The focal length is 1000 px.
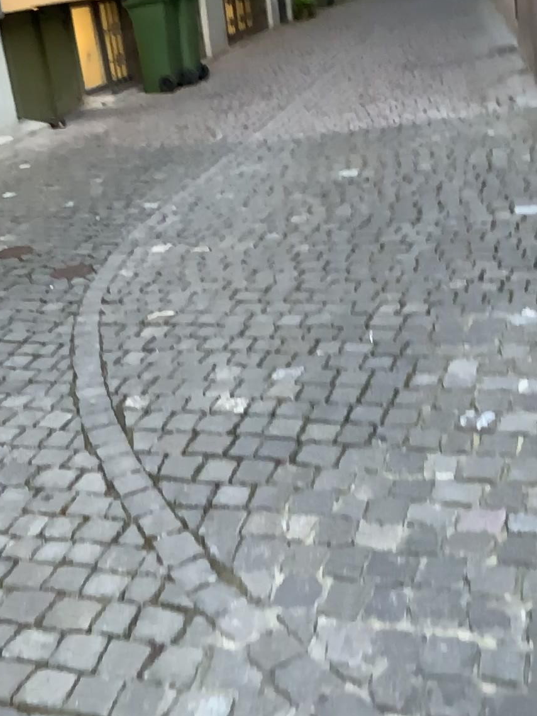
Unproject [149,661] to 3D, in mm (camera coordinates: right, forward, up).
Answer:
(-239, 2072, -603)

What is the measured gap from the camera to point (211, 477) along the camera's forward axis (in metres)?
2.72

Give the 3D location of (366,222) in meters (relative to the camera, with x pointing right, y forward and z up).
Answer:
(0.46, 4.63, 0.63)

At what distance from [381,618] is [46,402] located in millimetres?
1538

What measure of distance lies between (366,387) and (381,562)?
87 centimetres

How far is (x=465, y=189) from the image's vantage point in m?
4.89

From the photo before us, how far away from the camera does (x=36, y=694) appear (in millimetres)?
2002

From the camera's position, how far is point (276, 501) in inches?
101

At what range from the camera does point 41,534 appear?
2539 mm

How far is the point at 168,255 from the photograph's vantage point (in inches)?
178

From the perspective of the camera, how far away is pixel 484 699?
6.20 ft

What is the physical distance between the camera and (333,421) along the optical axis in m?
2.92

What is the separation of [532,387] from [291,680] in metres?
1.30

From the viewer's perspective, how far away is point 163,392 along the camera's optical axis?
323 cm

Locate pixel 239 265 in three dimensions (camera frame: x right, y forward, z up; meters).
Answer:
(-0.12, 4.29, 0.40)
